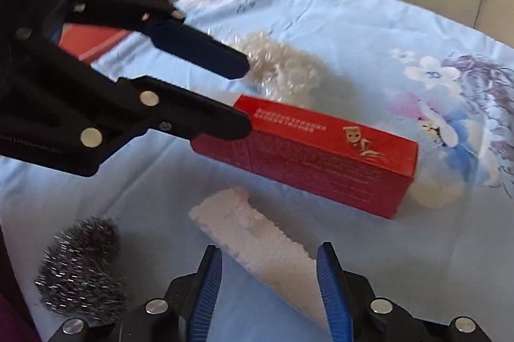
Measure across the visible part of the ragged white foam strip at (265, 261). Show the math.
Real span ≈ 2.7 cm
Endpoints: (252, 275), (289, 238)
Span in the image = sqrt((289 - 252)^2 + (275 - 238)^2) = 52 px
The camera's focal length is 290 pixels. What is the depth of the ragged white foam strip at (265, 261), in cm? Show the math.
Depth = focal length * real span / span in the image = 290 * 2.7 / 52 = 15.1 cm
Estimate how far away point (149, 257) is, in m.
0.160
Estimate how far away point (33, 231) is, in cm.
17.8
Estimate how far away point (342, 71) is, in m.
0.220
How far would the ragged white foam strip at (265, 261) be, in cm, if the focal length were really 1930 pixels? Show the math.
Depth = focal length * real span / span in the image = 1930 * 2.7 / 52 = 100.2 cm
